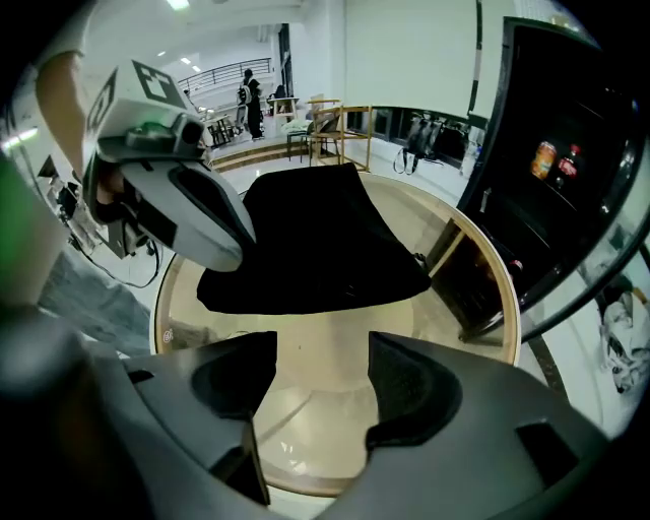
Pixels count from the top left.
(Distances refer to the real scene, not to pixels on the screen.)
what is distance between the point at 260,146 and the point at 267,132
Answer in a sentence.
I get 0.75m.
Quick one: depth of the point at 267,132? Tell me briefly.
About 2.64m from the camera.
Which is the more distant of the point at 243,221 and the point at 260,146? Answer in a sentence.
The point at 260,146 lies farther out.
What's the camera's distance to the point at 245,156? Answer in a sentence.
It's roughly 2.27m from the lens.
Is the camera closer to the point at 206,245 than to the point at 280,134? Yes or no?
Yes
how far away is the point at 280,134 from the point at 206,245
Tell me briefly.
Roughly 3.74m in a straight line.
